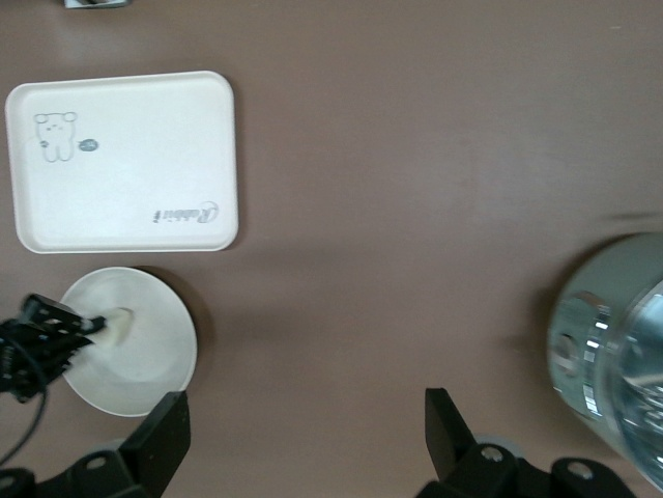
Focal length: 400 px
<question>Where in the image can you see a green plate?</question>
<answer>I don't see any green plate in this image.</answer>
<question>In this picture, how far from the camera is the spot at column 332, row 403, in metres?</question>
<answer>0.51 meters or so.</answer>
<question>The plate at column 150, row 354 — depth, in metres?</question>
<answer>The depth is 0.53 meters.</answer>
